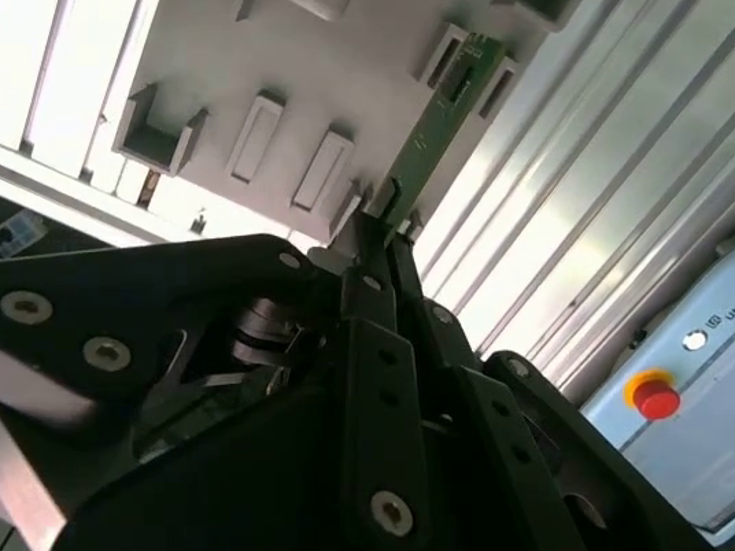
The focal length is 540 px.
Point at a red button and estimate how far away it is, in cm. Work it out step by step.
Location: (656, 398)
Endpoints: (641, 385), (671, 415)
Span in the image = √((671 - 641)² + (415 - 385)²) = 42 px
Physical span ≈ 3.1 cm
Depth = focal length · physical span / span in the image = 540 · 3.1 / 42 = 39.9 cm
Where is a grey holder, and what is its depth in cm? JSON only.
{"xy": [140, 141], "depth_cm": 31.9}
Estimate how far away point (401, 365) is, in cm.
9.3
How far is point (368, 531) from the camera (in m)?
0.060
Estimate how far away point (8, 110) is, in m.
0.337
